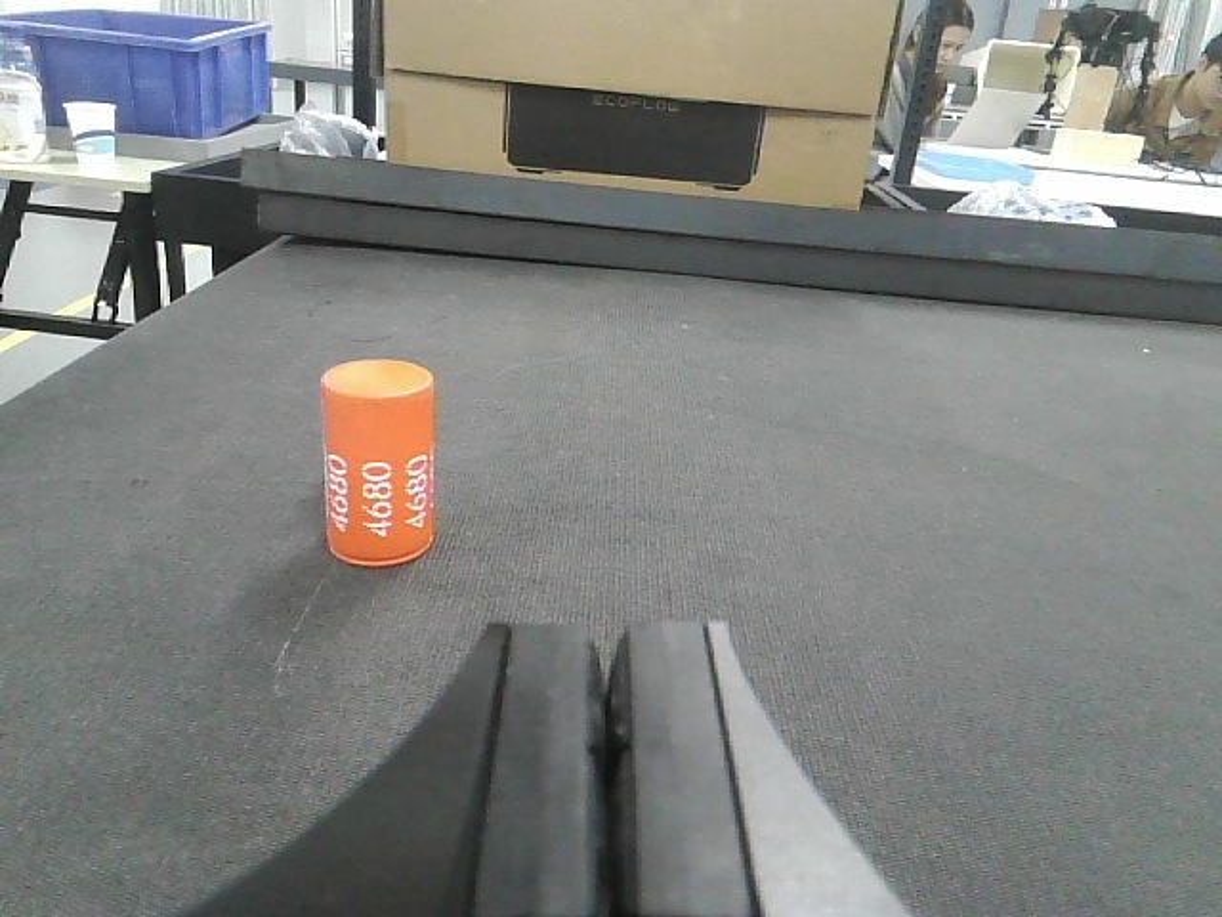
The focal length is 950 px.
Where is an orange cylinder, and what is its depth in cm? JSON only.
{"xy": [379, 463], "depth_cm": 39.0}
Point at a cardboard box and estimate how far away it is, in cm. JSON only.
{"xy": [640, 85], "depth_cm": 86.9}
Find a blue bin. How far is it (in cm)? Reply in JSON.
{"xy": [136, 73], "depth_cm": 142.2}
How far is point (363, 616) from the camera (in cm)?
37.6
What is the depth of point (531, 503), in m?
0.471
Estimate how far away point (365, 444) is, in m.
0.386
